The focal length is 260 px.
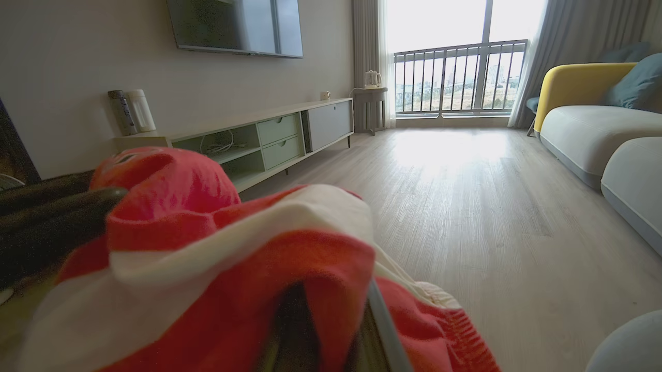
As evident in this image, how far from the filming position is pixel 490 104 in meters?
3.279

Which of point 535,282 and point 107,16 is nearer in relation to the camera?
point 535,282

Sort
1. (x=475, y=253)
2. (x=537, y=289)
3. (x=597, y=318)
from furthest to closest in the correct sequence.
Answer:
(x=475, y=253) > (x=537, y=289) > (x=597, y=318)

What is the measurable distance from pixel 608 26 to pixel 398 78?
2161 millimetres

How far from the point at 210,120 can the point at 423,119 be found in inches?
107.72

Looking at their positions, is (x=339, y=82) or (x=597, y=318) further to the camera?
(x=339, y=82)

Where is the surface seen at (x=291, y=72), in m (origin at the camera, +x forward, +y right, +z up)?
(2.352, -0.354, 1.035)

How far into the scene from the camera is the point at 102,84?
3.770 feet

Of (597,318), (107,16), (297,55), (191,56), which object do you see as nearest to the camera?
(597,318)

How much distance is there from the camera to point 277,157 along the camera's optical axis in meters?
1.689

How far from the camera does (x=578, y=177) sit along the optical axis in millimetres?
1496

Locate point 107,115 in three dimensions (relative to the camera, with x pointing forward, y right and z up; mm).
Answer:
(1164, -1037, 322)

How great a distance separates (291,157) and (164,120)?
0.781 metres

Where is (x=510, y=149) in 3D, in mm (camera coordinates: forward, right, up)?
(2184, 1558, 310)

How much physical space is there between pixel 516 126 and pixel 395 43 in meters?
1.863

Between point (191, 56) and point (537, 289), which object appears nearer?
point (537, 289)

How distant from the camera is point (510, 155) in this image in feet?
6.638

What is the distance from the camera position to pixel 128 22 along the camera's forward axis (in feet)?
4.025

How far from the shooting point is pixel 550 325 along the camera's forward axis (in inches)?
26.32

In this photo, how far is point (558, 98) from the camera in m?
2.097

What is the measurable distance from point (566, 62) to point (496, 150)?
1.477 m

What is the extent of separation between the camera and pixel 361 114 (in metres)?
3.335

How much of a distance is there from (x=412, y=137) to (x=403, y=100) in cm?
101.1
